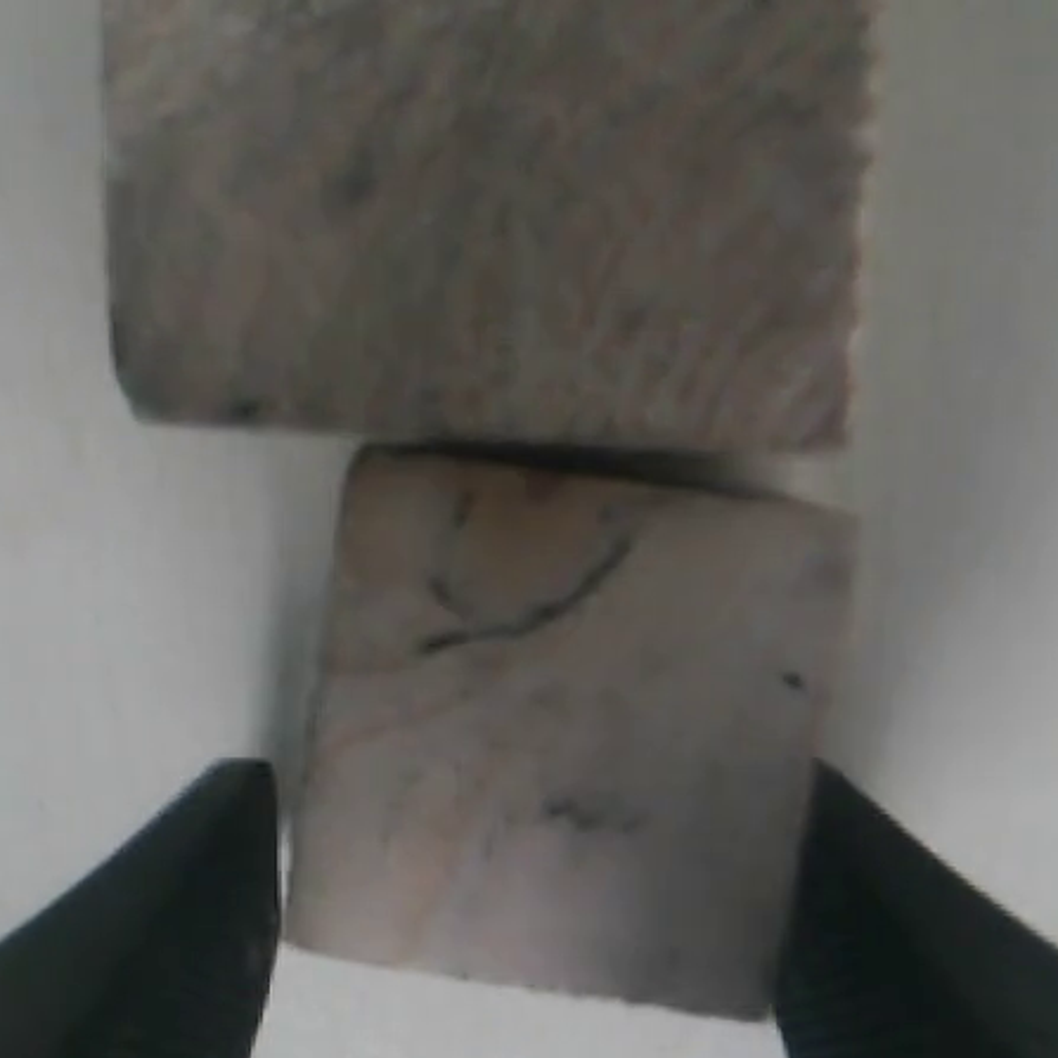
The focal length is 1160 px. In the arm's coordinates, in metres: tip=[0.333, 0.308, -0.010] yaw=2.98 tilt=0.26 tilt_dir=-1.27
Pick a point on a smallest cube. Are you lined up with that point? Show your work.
Smallest cube: at (569, 708)
Where the gripper would land: (512, 831)
Gap right in the image: about 0.007 m
Gap up in the image: about 0.023 m
Image right, in the arm's axes = (cos(yaw), sin(yaw)) = (cos(2.98), sin(2.98)) = (-0.987, 0.161)
Image up, in the arm's axes = (-sin(yaw), cos(yaw)) = (-0.161, -0.987)
Move = gap right * image right + gap up * image up = 0.007 * (-0.987, 0.161) + 0.023 * (-0.161, -0.987) = (-0.011, -0.022) m
Target = tip + move = (0.333, 0.308) + (-0.011, -0.022) = (0.322, 0.286) m
Length of the move = sqrt((-0.011)^2 + (-0.022)^2) = 0.025 m
Lined up (within 0.02 m)? 0.025 >= 0.02, so no
